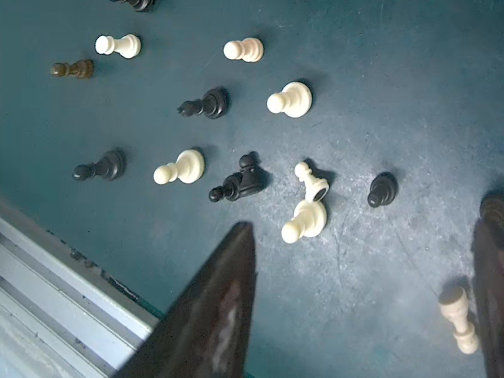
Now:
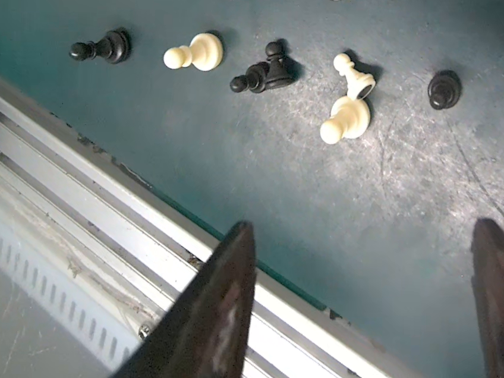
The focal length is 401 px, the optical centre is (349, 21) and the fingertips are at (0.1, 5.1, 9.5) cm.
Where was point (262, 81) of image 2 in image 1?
[237, 190]
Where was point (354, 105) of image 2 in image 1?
[312, 207]
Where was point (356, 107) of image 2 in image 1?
[314, 209]
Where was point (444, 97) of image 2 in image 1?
[380, 196]
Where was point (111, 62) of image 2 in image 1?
[107, 180]
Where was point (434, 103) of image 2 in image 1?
[371, 202]
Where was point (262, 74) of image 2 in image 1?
[237, 184]
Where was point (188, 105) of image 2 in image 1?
[173, 216]
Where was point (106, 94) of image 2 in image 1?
[101, 209]
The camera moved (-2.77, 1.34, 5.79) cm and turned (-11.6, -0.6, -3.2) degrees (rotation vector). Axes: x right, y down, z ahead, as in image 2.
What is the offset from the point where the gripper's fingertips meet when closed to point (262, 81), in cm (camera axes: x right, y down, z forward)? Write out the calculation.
Match in image 1: (237, 190)
Lens distortion: small
Without the rotation = (237, 190) rotated by (11.6, 0.6, 3.2) degrees = (241, 95)
Parallax in x = 241 - 262 = -21 px
Pixels from centre = 241 - 349 = -108 px
Depth = (focal length · move right - pixels from centre · move ahead) / parallax = (401 · (-2.77) - (-108) · 5.79) / (-21) = (-1110.77 - (-625.32)) / (-21) = -485.45 / (-21) = 23.1 cm
Right of the camera ≈ -5.0 cm
Down from the camera ≈ 3.2 cm
Offset = (right, down, depth) - fingertips = (-5.0, 3.2, 23.1) - (0.1, 5.1, 9.5) = (-5.1, -1.9, 13.6) cm
Between the fingers? no
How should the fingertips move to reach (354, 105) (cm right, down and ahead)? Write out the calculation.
Match in image 1: (312, 207)
Lens distortion: small
Without the rotation = (312, 207) rotated by (11.6, 0.6, 3.2) degrees = (311, 114)
Parallax in x = 311 - 354 = -43 px
Pixels from centre = 311 - 349 = -38 px
Depth = (focal length · move right - pixels from centre · move ahead) / parallax = (401 · (-2.77) - (-38) · 5.79) / (-43) = (-1110.77 - (-220.02)) / (-43) = -890.75 / (-43) = 20.7 cm
Right of the camera ≈ 0.3 cm
Down from the camera ≈ 4.1 cm
Offset = (right, down, depth) - fingertips = (0.3, 4.1, 20.7) - (0.1, 5.1, 9.5) = (0.2, -1.0, 11.2) cm
Between the fingers? no
